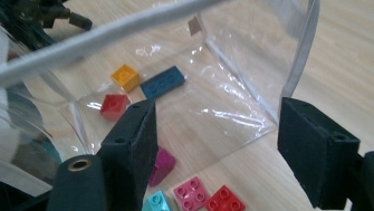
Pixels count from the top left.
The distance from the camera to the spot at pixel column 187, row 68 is 15.1 inches.
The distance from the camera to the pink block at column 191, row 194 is 10.6 inches.
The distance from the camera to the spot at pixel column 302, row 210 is 9.8 inches.
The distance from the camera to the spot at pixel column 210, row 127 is 12.6 inches.
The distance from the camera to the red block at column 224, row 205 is 9.9 inches.
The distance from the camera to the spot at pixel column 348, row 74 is 12.8 inches.
